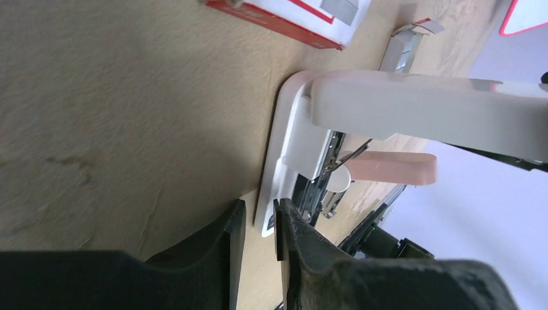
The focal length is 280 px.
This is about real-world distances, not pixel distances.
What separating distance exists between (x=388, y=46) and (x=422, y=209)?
2.329 ft

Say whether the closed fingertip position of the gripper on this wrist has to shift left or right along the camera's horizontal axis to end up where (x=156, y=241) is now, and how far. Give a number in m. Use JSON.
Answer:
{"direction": "left", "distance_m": 0.043}

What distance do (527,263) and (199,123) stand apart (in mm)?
860

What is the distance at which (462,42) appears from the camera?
39.8 centimetres

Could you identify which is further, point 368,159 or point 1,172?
point 368,159

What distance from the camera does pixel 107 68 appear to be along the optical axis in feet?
0.23

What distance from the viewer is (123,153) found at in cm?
8.3

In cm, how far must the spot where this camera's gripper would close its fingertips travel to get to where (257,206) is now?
1.6

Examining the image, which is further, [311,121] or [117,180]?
[311,121]

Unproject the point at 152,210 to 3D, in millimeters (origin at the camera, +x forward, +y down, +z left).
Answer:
(104, 20, 47)

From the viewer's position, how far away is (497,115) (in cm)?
8.0

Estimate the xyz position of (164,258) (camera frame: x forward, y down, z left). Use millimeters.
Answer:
(72, 26, 30)

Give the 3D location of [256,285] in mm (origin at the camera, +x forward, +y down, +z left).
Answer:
(247, 114, 20)

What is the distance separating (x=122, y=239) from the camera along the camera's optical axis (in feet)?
0.33

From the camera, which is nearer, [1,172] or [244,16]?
[1,172]

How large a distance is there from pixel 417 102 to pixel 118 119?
0.301 ft

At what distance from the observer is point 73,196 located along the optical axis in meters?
0.08

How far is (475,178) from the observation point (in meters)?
0.67

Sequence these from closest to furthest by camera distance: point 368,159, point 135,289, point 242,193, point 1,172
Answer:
point 135,289 → point 1,172 → point 242,193 → point 368,159

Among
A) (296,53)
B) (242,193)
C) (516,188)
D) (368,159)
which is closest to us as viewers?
(296,53)

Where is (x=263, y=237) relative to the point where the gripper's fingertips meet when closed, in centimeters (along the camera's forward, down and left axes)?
(5.3, 3.3, 0.3)

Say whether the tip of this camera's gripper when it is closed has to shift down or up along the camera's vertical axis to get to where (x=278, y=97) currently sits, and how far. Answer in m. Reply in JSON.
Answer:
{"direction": "up", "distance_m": 0.052}

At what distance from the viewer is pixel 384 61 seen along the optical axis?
20.1 centimetres

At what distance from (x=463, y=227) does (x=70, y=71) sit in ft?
2.85

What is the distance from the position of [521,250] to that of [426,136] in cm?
79.5

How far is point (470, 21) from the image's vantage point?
0.36m
